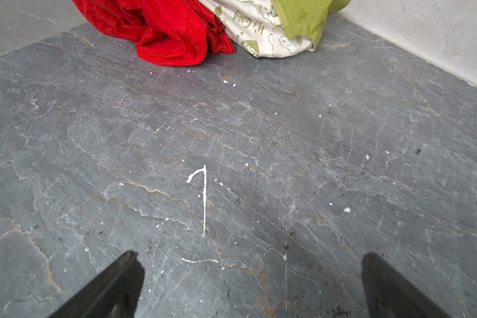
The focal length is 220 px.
Operator: In the camera frame, which vertical direction should the end effector take to move away from the red cloth at pixel (134, 3): up or down?
Robot: down
Operator: Does going left move the gripper away from the red cloth at pixel (134, 3)?
Robot: no
